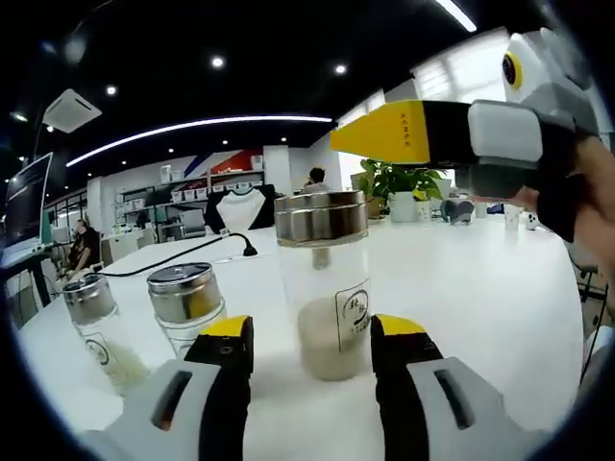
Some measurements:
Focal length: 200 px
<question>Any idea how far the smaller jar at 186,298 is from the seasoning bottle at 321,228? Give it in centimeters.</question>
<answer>The distance is about 7.6 centimeters.</answer>
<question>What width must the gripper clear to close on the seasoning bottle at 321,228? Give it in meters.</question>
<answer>Something like 0.047 meters.</answer>
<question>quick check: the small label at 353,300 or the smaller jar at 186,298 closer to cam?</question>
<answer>That's the smaller jar.</answer>
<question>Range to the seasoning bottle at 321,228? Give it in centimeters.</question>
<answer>The seasoning bottle at 321,228 sits about 9.6 centimeters away.</answer>
